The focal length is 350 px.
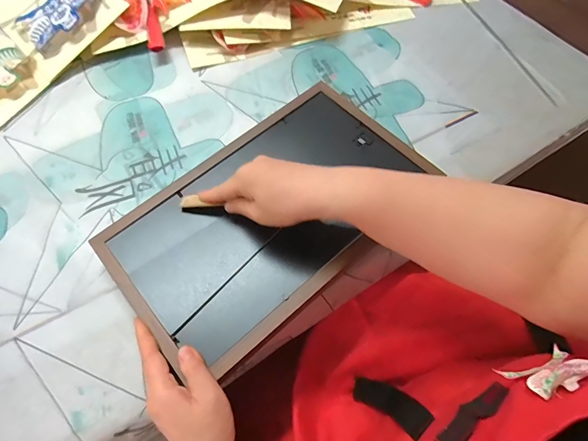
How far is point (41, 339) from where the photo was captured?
1.167 feet

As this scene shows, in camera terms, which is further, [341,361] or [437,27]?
[437,27]

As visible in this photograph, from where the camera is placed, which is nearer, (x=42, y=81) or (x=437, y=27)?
(x=42, y=81)

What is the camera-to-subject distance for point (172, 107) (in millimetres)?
511

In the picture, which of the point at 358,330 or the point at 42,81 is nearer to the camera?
the point at 358,330

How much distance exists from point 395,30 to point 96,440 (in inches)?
27.16

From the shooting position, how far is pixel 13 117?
48.7cm

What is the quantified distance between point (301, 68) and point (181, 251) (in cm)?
35.2

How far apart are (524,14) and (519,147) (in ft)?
0.963

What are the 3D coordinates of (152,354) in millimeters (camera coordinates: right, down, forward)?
(-129, 121, 306)

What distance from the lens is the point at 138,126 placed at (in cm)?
48.8

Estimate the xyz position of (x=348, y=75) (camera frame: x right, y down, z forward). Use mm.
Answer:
(81, -222, 548)

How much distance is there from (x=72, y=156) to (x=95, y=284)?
0.641ft

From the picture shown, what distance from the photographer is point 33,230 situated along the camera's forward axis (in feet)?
1.337

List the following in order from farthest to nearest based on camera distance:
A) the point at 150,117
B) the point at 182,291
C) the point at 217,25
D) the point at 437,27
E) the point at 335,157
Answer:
1. the point at 437,27
2. the point at 217,25
3. the point at 150,117
4. the point at 335,157
5. the point at 182,291

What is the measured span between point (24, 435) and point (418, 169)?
49.3 centimetres

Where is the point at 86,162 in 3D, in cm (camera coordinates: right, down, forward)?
(-28.4, -7.9, 45.6)

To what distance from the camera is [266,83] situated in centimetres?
53.2

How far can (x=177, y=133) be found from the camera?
1.594ft

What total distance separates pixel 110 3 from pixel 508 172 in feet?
2.104

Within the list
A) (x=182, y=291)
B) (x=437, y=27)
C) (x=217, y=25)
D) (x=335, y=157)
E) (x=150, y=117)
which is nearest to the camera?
(x=182, y=291)

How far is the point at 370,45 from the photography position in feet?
1.902

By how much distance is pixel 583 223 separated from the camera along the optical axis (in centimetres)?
28.5
